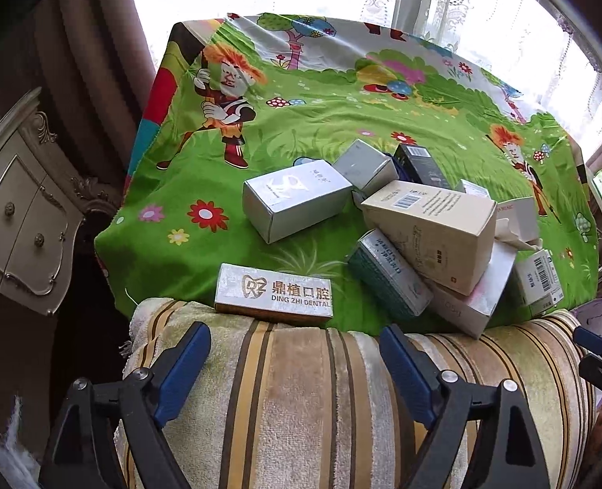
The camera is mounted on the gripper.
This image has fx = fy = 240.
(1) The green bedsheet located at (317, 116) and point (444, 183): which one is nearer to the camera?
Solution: point (444, 183)
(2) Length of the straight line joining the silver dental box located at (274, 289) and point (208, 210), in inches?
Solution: ~4 in
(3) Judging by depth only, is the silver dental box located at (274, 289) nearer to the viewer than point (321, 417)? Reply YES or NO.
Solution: NO
